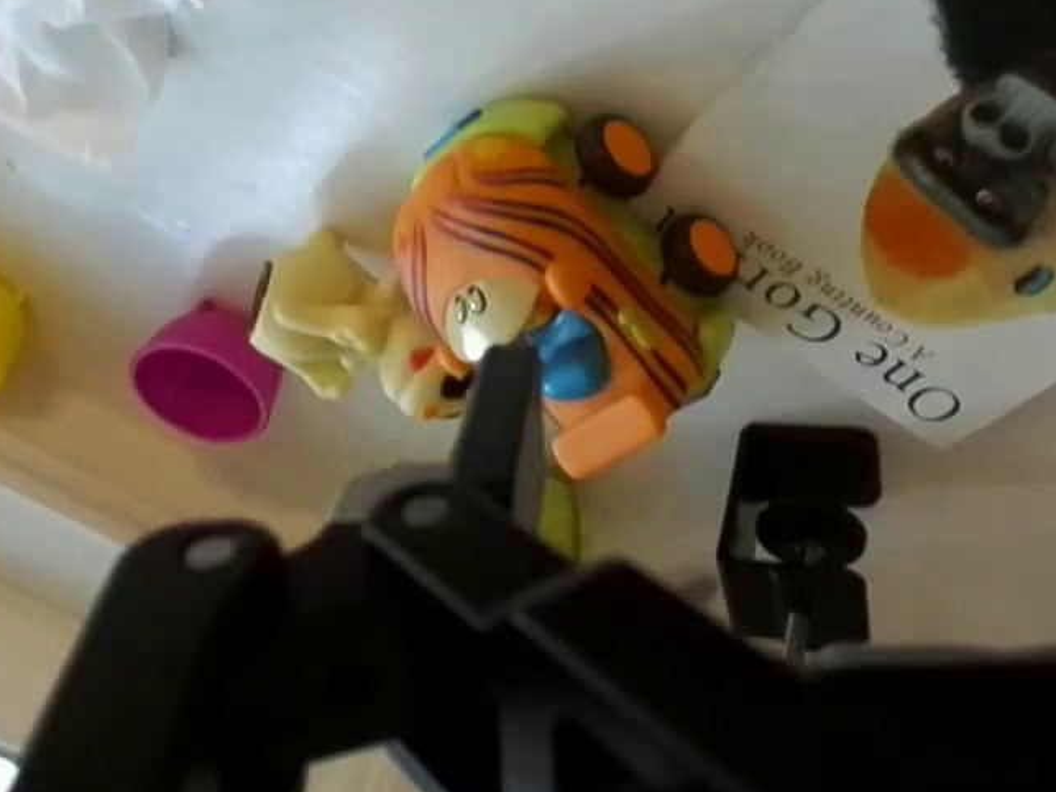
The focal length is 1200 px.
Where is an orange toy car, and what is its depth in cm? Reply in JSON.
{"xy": [539, 265], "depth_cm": 36.5}
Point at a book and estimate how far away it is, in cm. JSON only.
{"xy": [999, 163], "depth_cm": 36.7}
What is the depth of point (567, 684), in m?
0.09
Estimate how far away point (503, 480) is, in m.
0.12
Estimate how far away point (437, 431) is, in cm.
52.8
